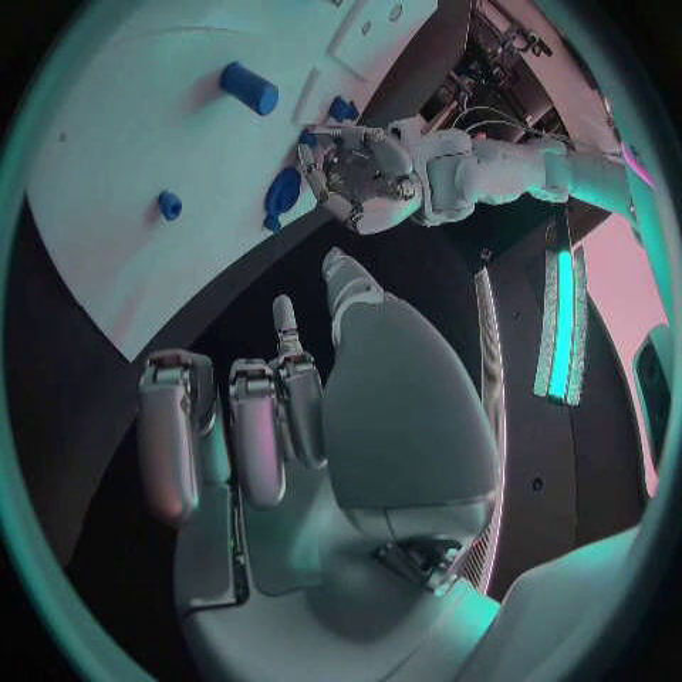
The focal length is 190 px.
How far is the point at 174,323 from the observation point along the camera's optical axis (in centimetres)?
19.7

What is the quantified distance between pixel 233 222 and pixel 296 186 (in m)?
0.097

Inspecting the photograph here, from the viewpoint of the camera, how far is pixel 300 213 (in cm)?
34.9

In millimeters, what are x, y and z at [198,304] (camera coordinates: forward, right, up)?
(230, -196, 41)

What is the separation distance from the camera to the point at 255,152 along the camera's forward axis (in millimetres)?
139

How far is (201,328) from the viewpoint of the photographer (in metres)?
0.278

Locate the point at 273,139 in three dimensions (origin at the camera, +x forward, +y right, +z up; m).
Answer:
(0.145, -0.062, 0.161)

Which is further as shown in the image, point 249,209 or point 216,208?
point 249,209

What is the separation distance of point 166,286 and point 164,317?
39mm

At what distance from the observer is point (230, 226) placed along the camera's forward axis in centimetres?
18.8

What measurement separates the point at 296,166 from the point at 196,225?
0.476ft

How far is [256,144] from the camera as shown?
5.23 inches

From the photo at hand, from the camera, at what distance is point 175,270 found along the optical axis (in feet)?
0.478

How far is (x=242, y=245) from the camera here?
0.775ft

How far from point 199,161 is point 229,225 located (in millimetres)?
90

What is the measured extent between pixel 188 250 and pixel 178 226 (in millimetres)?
33

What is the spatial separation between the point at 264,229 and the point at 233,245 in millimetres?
65

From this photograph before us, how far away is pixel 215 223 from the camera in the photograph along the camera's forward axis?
16.1 cm

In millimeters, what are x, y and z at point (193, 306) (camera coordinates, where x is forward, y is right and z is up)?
(221, -196, 38)
